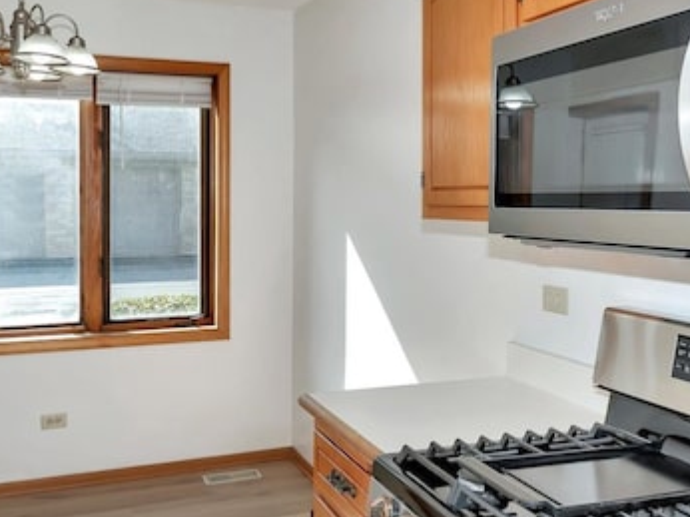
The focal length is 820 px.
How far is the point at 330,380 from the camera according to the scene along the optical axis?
414 centimetres

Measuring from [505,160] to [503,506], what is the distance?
27.6 inches

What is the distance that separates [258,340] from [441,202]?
2678 mm

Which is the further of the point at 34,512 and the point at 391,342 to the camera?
the point at 34,512

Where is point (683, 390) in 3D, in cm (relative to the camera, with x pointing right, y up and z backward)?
(70, -27, -169)

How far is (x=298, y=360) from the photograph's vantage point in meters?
4.67

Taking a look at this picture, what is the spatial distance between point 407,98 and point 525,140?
159cm

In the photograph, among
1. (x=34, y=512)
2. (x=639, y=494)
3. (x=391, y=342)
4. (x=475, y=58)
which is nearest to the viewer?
(x=639, y=494)

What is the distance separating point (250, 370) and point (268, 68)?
5.54 ft

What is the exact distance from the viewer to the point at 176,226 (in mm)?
4660

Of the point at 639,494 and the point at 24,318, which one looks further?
the point at 24,318

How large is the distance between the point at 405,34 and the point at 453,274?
99cm

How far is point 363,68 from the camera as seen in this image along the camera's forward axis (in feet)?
11.9

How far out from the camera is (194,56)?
14.6 feet

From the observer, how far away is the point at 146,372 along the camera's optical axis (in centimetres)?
453

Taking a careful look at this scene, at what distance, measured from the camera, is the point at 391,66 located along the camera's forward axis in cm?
334

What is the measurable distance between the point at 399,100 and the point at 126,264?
6.65 ft

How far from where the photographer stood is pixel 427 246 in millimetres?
3117

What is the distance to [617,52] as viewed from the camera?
4.46 feet

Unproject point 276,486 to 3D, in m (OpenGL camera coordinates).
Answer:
(-0.34, -1.14, -4.34)

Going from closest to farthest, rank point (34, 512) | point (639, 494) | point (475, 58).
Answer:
1. point (639, 494)
2. point (475, 58)
3. point (34, 512)

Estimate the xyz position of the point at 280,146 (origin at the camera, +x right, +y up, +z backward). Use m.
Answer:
(-0.36, 0.64, -4.66)
